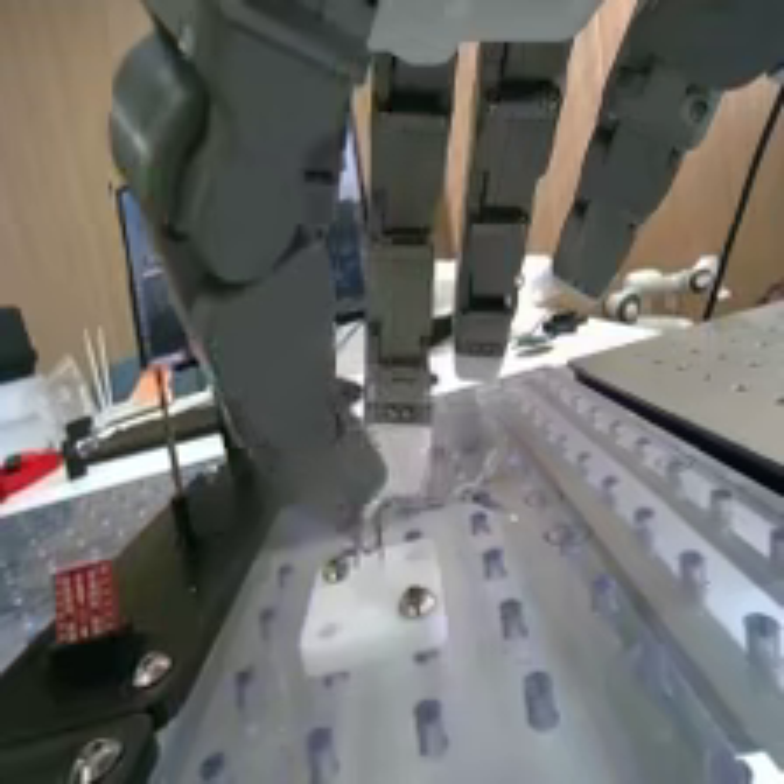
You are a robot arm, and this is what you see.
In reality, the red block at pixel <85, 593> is 1.8 cm wide.
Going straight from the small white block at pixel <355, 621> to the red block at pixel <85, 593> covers 8.4 cm.
